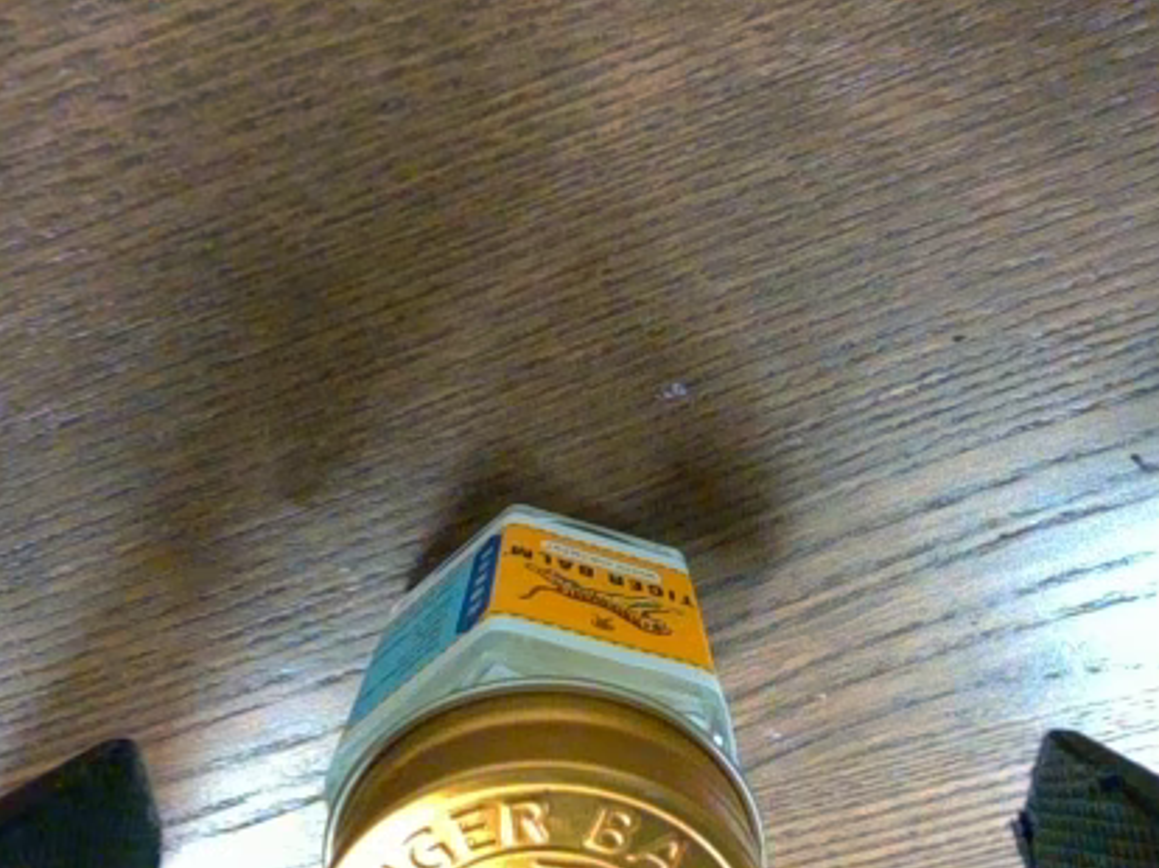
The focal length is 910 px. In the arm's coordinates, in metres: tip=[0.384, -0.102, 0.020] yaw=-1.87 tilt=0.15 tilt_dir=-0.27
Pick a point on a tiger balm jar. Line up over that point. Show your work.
Tiger balm jar: pixel (538, 771)
Going straight down, the gripper lands at: (591, 785)
Error right in the picture ~ -0.004 m
Error up in the picture ~ 0.014 m
Picture right, in the arm's axes = (cos(yaw), sin(yaw)) = (cos(-1.87), sin(-1.87)) = (-0.295, -0.956)
Picture up, in the arm's axes = (-sin(yaw), cos(yaw)) = (0.956, -0.295)
Move = error right * picture right + error up * picture up = -0.004 * (-0.295, -0.956) + 0.014 * (0.956, -0.295) = (0.015, 0.000) m
Target = tip + move = (0.384, -0.102) + (0.015, 0.000) = (0.399, -0.102) m
Length of the move = sqrt(0.015**2 + 0.000**2) = 0.015 m
Lined up to begin with (within 0.02 m)? 0.015 < 0.02, so yes
